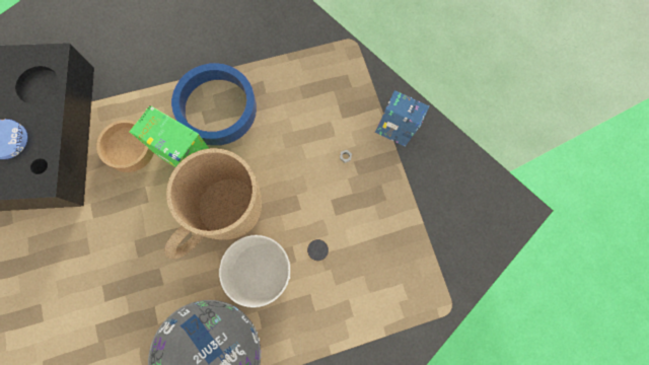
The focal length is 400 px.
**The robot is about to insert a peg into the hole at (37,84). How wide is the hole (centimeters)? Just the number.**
4.4

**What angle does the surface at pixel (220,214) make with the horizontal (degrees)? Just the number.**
0

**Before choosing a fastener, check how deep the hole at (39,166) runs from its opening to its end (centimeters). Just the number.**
2.0

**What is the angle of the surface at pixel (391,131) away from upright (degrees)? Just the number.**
0

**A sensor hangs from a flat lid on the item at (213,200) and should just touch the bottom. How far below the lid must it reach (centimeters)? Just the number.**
8.3

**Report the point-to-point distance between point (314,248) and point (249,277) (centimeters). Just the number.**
7.6

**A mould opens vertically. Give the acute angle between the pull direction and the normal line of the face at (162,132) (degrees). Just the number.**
0

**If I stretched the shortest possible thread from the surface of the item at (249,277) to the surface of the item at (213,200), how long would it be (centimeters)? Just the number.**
0.6

